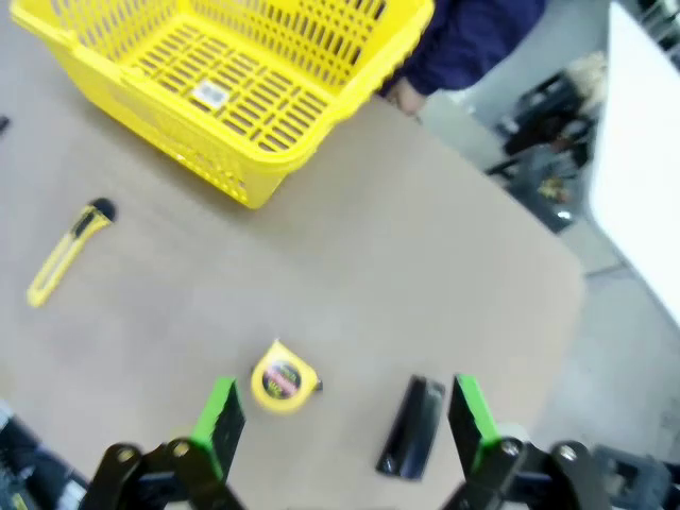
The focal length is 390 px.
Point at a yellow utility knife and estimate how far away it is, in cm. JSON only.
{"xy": [98, 215], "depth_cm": 35.5}
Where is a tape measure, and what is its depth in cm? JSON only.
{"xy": [284, 381], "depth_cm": 36.2}
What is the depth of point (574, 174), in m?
1.20
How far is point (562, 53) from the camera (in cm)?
182.3
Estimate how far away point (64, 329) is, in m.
0.33
